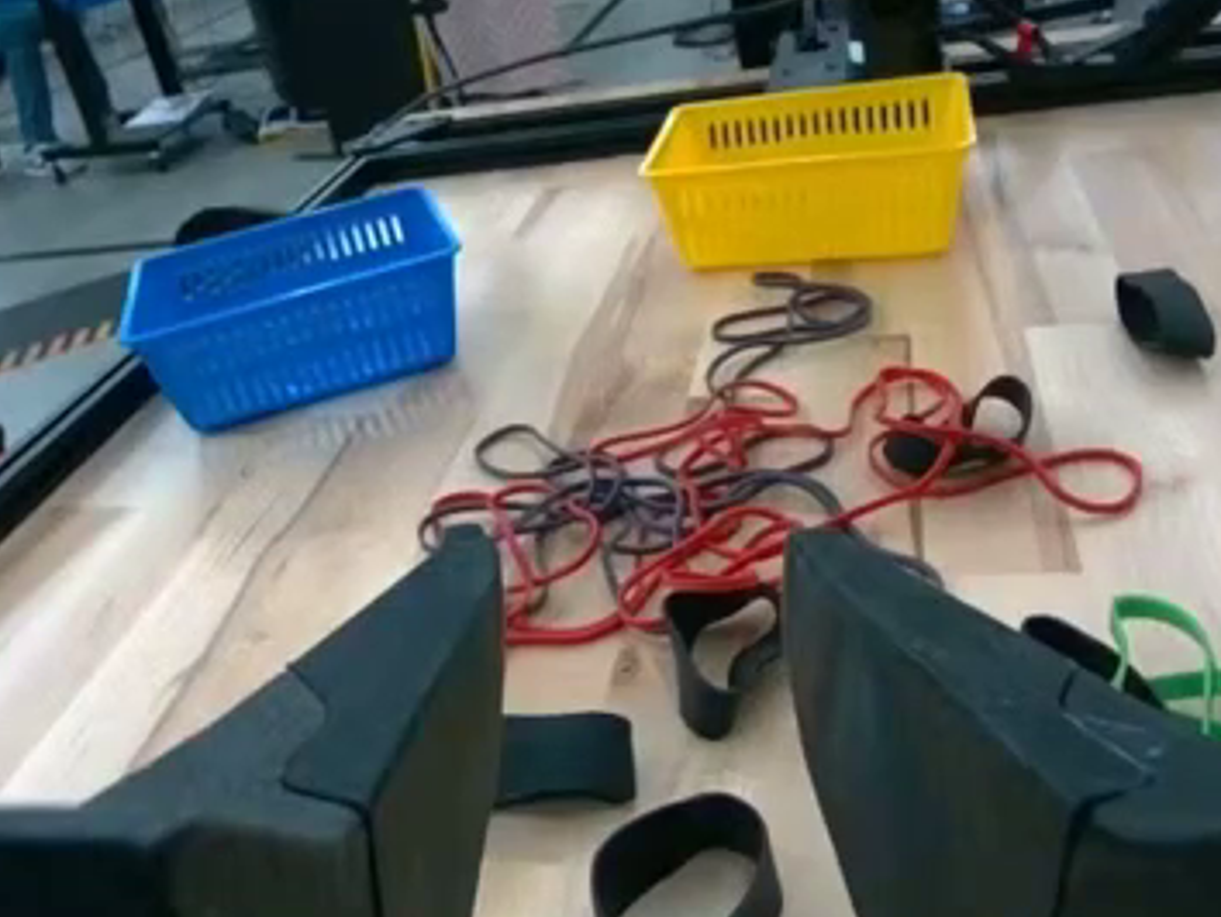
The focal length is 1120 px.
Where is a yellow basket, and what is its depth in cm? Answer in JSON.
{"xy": [798, 177], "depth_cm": 51.1}
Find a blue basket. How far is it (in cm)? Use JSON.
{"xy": [294, 311], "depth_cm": 48.1}
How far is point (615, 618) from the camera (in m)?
0.339
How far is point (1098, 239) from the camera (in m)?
0.500
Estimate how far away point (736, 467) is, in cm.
39.7
